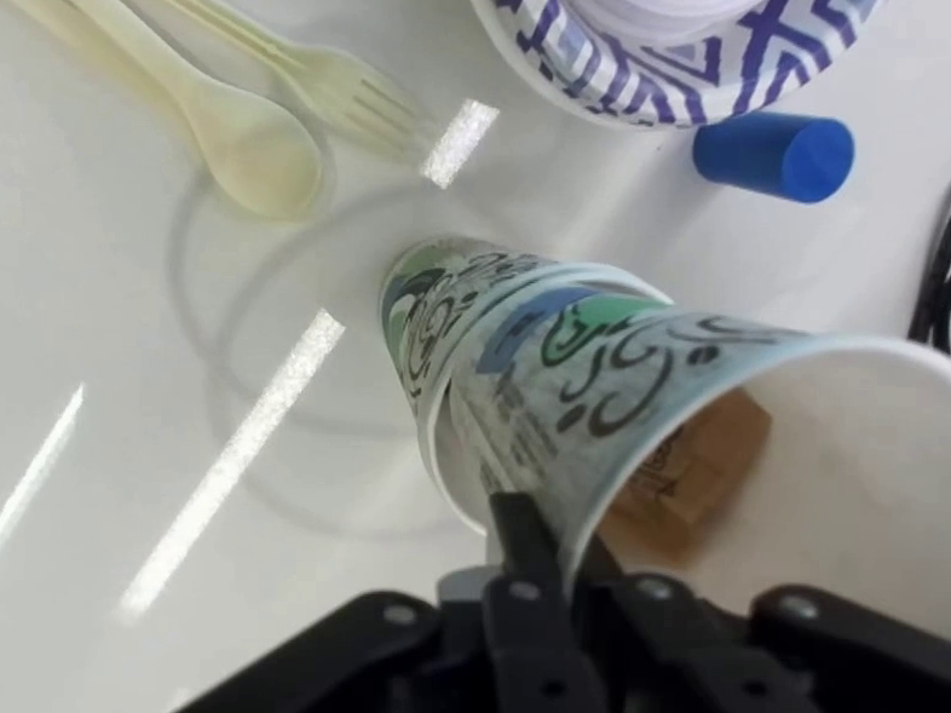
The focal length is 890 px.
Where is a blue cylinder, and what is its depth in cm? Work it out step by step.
Pixel: (773, 155)
Opposite edges: (692, 148), (852, 164)
Size in pixels = √((852 − 692)² + (164 − 148)²) = 161 px
Physical size ≈ 6.3 cm
Depth = focal length × physical size ÷ size in pixels = 890 × 6.3 ÷ 161 = 34.8 cm
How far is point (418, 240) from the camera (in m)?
0.354
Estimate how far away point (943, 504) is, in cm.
16.1
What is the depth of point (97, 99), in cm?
31.0
